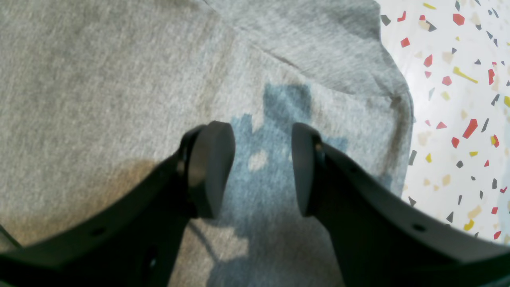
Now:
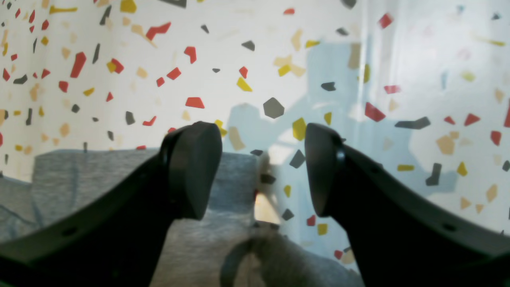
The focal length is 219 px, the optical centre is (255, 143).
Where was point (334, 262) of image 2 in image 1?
hidden
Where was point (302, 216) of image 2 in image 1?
hidden
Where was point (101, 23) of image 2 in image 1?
out of view
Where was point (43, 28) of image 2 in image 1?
out of view
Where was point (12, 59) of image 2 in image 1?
out of view
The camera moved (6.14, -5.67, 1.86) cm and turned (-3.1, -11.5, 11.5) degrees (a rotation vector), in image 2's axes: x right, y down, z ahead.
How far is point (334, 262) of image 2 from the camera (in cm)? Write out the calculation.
Same point in image 1: hidden, so can't triangulate
Depth ≈ 15.4 cm
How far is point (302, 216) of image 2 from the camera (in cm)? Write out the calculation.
Same point in image 1: hidden, so can't triangulate
Depth ≈ 15.7 cm
